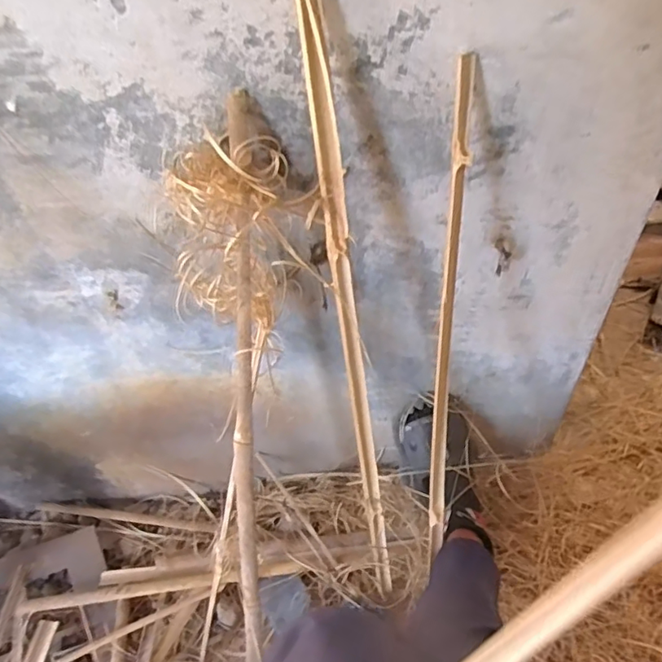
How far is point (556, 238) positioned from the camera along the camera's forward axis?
0.78m

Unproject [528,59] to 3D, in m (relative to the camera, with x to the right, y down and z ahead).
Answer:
(0.202, -0.260, 0.633)

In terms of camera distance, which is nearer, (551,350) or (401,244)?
(401,244)

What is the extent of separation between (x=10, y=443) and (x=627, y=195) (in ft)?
3.54

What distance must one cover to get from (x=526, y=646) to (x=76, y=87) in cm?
65.0

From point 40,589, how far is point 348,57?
1.06 metres

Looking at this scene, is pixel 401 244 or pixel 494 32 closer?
pixel 494 32

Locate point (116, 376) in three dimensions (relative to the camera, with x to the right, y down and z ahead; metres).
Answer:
(-0.343, 0.086, 0.916)

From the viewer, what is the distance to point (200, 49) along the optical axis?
616 mm

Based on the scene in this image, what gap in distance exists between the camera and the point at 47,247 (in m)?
0.76

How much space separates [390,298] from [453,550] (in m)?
0.39

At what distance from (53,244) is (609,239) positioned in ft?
2.35

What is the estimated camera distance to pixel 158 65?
0.62 m

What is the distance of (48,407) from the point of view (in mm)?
959

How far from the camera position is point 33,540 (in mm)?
1088

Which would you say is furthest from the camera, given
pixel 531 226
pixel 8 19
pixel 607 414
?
pixel 607 414

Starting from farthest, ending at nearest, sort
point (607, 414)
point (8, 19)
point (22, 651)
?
point (607, 414) > point (22, 651) > point (8, 19)

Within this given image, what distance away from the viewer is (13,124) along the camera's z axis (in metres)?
0.66

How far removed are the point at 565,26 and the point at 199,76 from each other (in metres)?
0.36

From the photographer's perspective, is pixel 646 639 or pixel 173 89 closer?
pixel 173 89

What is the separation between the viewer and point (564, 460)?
1.09 m

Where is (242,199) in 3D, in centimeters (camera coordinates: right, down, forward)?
(-9.3, -12.8, 64.3)

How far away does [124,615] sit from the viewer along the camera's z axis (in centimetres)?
96.0
